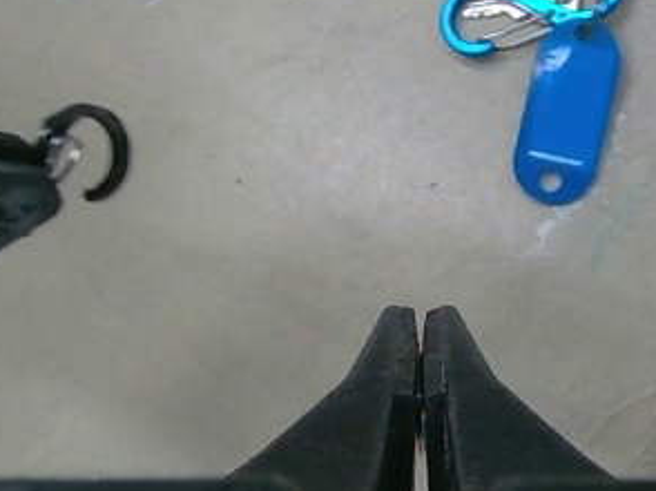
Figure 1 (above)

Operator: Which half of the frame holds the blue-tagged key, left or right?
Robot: right
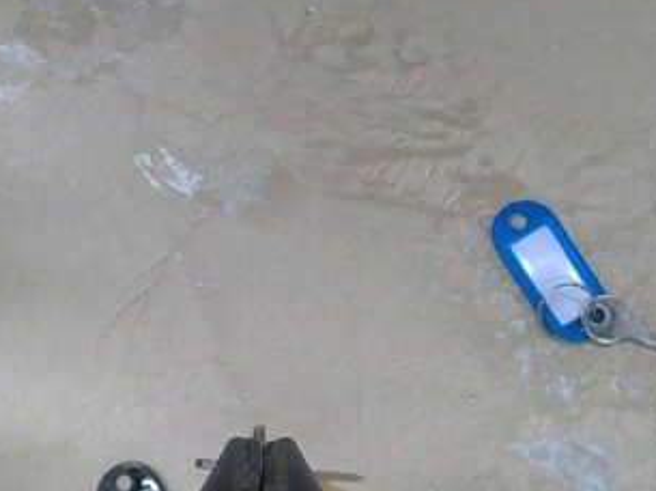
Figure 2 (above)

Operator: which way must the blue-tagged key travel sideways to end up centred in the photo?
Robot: left
